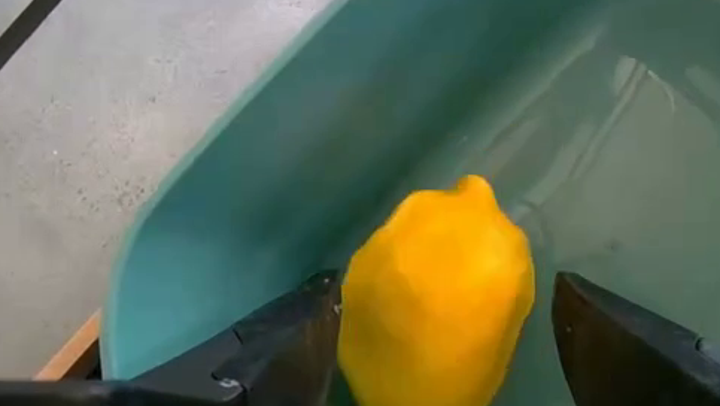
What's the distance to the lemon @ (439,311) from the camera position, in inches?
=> 4.0 inches
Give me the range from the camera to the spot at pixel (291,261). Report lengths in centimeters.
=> 12.8 centimeters
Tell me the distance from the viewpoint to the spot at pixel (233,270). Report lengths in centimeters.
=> 11.0 centimeters
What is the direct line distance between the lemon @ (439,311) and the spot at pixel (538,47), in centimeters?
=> 8.6 centimeters
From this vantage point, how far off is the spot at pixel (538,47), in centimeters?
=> 13.8 centimeters
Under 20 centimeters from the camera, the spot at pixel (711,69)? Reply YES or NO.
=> YES
